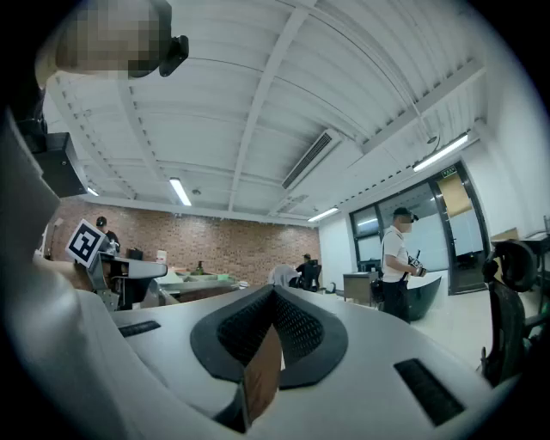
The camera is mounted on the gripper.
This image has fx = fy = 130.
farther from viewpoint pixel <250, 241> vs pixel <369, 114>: Pixel <250, 241>
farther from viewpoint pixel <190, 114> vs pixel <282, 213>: Pixel <282, 213>
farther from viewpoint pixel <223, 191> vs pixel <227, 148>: Pixel <223, 191>
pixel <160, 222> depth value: 4.18 metres
